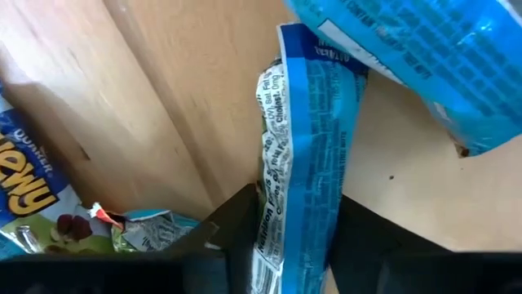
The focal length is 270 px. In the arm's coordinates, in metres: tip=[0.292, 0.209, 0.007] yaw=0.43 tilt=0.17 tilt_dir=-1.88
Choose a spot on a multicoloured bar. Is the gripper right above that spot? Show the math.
Multicoloured bar: at (32, 196)
Where the gripper would land: (287, 195)
Error right in the picture ≈ -0.082 m
Error up in the picture ≈ 0.015 m
Picture right, in the arm's axes = (cos(yaw), sin(yaw)) = (cos(0.43), sin(0.43)) = (0.909, 0.417)
Picture up, in the arm's axes = (-sin(yaw), cos(yaw)) = (-0.417, 0.909)
Move = error right × picture right + error up × picture up = -0.082 × (0.909, 0.417) + 0.015 × (-0.417, 0.909) = (-0.081, -0.021) m
Target = tip + move = (0.292, 0.209) + (-0.081, -0.021) = (0.211, 0.188) m
Distance to move = √((-0.081)² + (-0.021)²) = 0.084 m
Lined up (within 0.02 m)? 0.084 ≥ 0.02, so no
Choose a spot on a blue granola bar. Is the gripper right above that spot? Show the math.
Blue granola bar: at (307, 155)
Where the gripper would land: (287, 195)
Error right in the picture ≈ 0.006 m
Error up in the picture ≈ 0.034 m
Picture right, in the arm's axes = (cos(yaw), sin(yaw)) = (cos(0.43), sin(0.43)) = (0.909, 0.417)
Picture up, in the arm's axes = (-sin(yaw), cos(yaw)) = (-0.417, 0.909)
Move = error right × picture right + error up × picture up = 0.006 × (0.909, 0.417) + 0.034 × (-0.417, 0.909) = (-0.009, 0.033) m
Target = tip + move = (0.292, 0.209) + (-0.009, 0.033) = (0.283, 0.242) m
Distance to move = √((-0.009)² + 0.033²) = 0.034 m
Lined up (within 0.02 m)? 0.034 ≥ 0.02, so no
